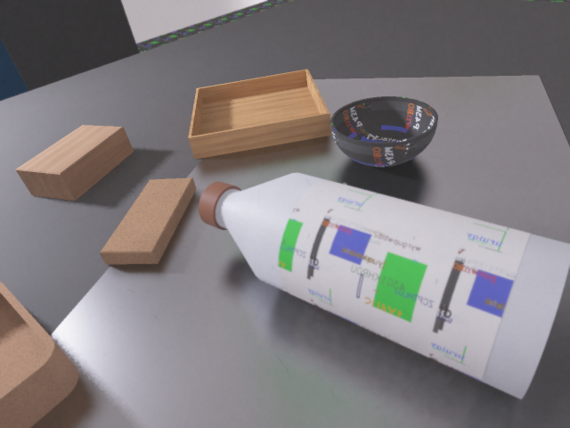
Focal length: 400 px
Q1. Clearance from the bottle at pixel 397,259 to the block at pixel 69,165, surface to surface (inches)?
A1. 6.4

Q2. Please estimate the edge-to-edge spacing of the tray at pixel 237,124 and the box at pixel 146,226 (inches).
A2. 2.0

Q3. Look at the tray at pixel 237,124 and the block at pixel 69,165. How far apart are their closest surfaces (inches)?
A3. 2.6

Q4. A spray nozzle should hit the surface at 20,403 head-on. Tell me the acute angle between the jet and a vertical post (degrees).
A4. 90

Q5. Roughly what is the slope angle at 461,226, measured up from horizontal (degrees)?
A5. 10

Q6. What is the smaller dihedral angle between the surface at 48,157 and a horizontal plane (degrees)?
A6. 0

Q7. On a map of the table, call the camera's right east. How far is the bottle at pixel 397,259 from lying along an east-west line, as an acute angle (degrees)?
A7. 35

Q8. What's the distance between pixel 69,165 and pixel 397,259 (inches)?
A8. 12.0

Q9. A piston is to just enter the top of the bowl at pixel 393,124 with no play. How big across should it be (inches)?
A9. 3.2

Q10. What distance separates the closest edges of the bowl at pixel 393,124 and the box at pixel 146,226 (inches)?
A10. 4.9

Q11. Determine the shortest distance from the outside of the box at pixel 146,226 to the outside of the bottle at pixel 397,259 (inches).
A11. 1.6

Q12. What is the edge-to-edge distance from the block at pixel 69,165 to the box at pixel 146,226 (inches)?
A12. 2.6

